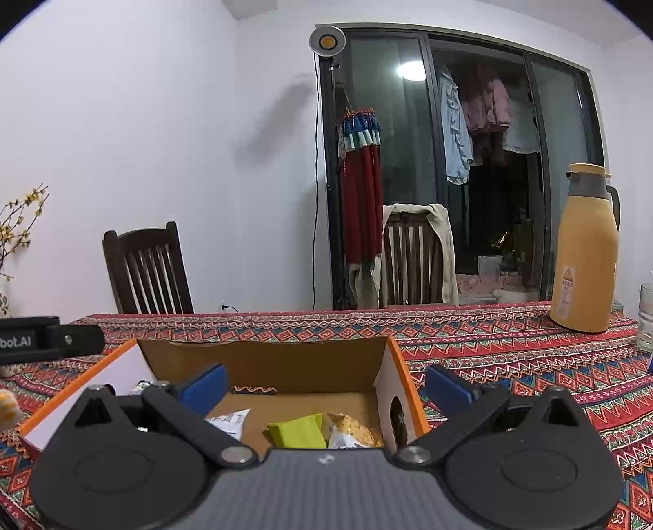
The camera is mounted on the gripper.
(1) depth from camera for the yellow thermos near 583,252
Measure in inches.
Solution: Roughly 15.4 inches.
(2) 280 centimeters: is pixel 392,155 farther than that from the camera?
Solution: No.
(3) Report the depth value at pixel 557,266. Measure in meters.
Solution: Roughly 0.467 meters.
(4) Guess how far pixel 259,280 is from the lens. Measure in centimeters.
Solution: Roughly 191.7 centimeters.
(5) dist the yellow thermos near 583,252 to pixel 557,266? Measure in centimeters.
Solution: Roughly 7.8 centimeters.
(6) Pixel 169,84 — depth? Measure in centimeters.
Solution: Roughly 96.8 centimeters.
